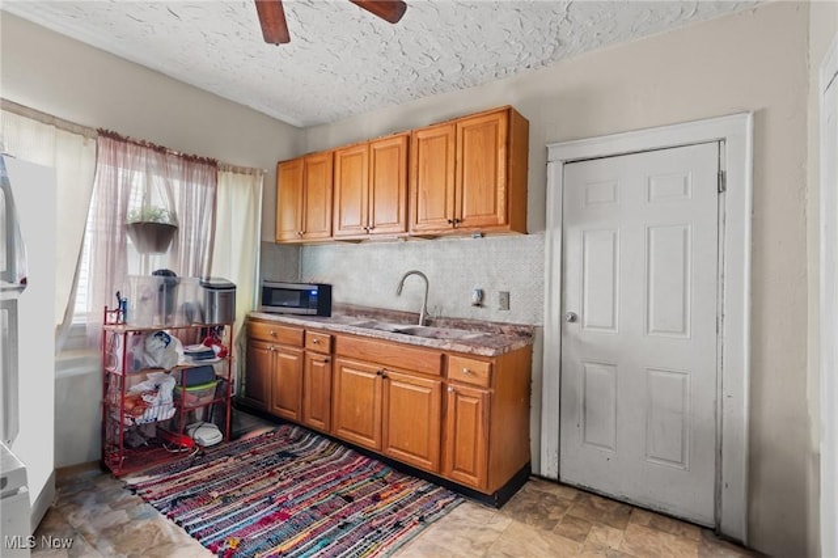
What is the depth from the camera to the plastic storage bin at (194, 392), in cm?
289.3
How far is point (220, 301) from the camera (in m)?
2.922
